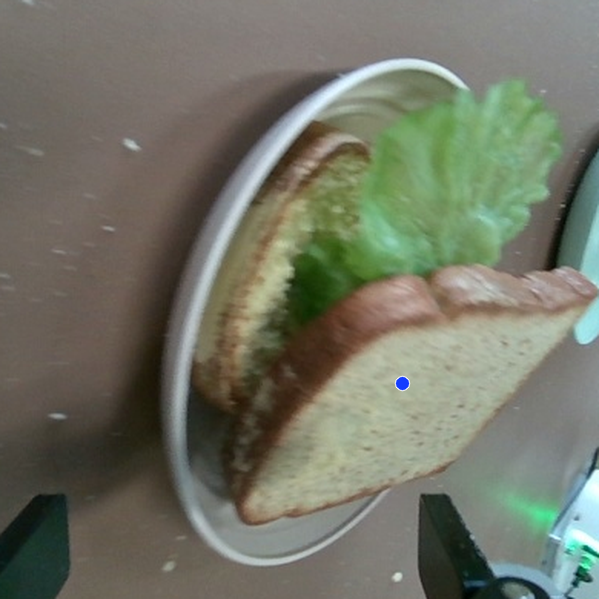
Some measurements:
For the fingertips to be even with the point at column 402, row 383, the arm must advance 0.02 metres.
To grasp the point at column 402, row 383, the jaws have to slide right.
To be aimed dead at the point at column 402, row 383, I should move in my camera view up.
